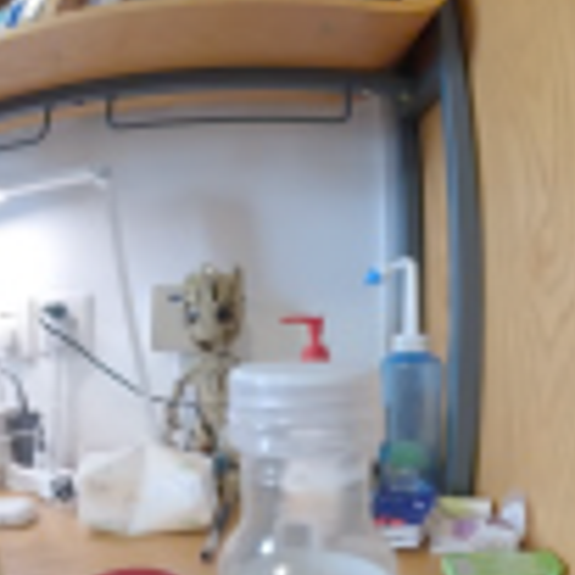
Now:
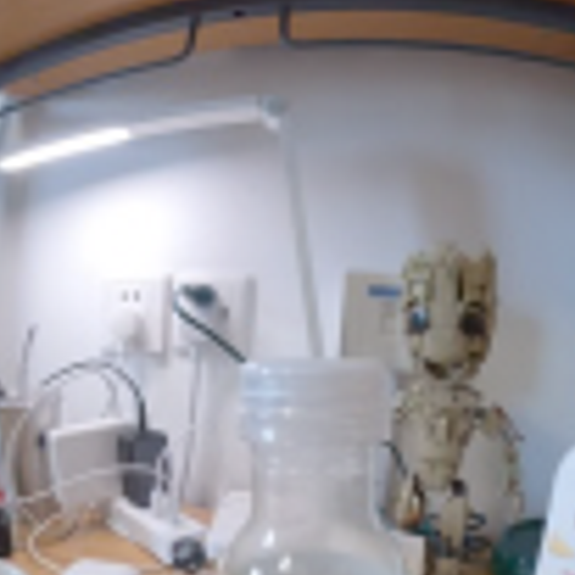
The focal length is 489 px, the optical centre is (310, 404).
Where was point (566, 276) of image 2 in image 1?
[319, 272]
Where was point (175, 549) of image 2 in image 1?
[53, 485]
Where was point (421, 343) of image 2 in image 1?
[194, 330]
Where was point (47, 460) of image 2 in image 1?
out of view
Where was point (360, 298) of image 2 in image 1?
[161, 304]
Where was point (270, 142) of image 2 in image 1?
[100, 196]
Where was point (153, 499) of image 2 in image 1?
[35, 458]
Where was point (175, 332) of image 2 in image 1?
[40, 339]
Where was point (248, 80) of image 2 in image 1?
[87, 143]
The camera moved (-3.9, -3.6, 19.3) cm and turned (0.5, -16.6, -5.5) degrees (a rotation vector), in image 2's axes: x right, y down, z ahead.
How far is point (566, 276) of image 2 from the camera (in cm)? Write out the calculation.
Match in image 1: (319, 272)
Lens distortion: too large to triangulate
Depth: about 42.0 cm
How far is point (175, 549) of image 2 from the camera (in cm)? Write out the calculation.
Match in image 1: (53, 485)
Lens distortion: too large to triangulate
Depth: about 34.8 cm
